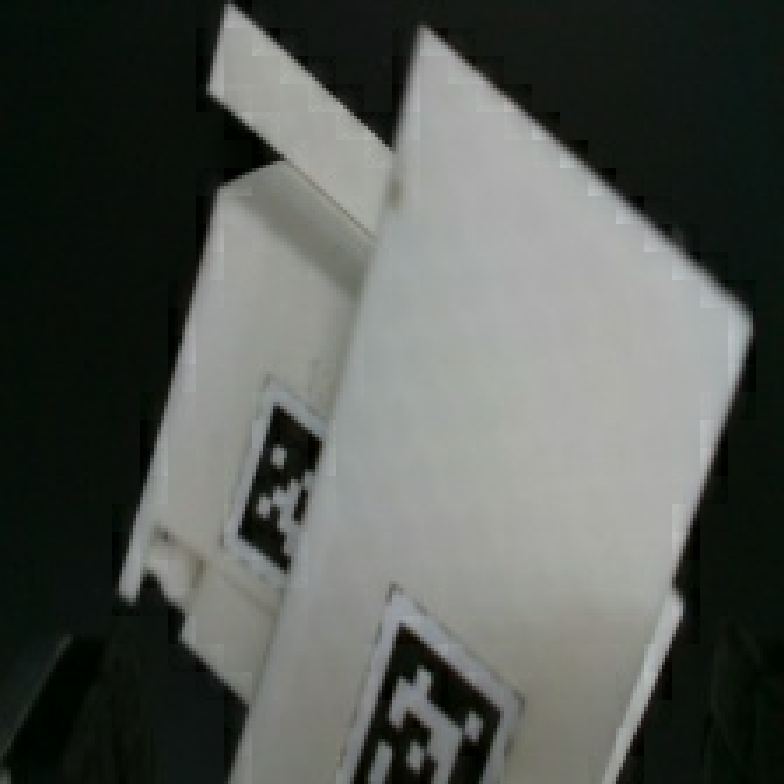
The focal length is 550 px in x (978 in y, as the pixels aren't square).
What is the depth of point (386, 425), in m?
0.089
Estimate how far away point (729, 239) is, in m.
0.261
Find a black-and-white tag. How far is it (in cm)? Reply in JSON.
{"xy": [428, 712], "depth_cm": 9.5}
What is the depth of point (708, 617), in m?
0.286
